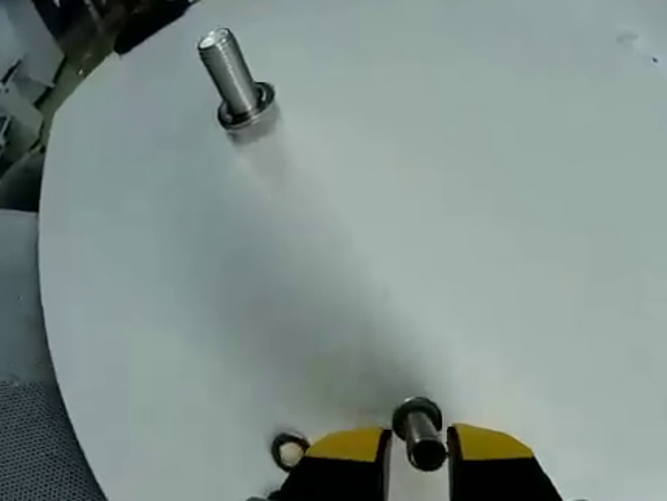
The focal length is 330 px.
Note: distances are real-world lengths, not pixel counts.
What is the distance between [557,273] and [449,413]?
81 mm

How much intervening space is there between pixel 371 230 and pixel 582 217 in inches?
4.29

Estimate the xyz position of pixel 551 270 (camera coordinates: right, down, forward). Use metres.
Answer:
(0.098, 0.008, 0.126)

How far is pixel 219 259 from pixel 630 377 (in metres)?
0.212

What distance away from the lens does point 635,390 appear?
96 mm

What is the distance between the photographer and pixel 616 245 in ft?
0.401

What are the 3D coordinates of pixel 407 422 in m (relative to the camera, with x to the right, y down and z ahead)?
(0.025, 0.064, 0.108)

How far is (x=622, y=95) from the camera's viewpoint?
0.156 meters

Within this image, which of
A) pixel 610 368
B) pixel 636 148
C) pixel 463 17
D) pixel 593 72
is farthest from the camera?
pixel 463 17

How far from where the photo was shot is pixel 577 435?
3.82 inches

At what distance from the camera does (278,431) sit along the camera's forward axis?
0.125 meters

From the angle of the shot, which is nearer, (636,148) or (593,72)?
(636,148)

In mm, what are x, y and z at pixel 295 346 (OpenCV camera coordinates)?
(-17, 41, 137)

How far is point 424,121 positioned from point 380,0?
16.5 cm

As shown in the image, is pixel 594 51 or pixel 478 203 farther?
pixel 594 51

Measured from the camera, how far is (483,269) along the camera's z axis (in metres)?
0.133

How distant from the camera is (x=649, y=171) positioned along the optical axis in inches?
5.20

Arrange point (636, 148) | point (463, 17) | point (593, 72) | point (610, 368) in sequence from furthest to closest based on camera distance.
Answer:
point (463, 17)
point (593, 72)
point (636, 148)
point (610, 368)

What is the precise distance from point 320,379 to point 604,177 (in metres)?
0.186

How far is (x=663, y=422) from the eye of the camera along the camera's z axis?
3.29 inches

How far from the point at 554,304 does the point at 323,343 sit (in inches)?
4.11

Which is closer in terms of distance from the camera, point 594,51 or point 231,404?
point 231,404

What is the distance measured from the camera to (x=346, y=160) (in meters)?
0.165
